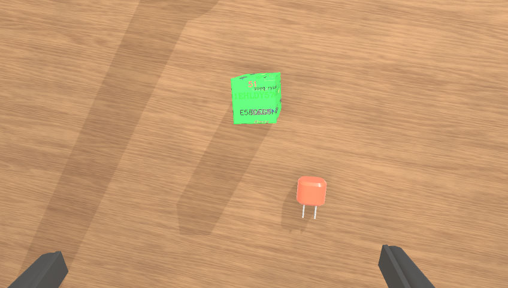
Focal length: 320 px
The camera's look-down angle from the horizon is 73°.
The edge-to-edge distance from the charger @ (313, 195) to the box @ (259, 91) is 3.0 inches.
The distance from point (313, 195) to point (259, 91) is 5.3 inches.
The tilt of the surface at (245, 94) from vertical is 90°.
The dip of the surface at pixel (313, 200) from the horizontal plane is 0°.
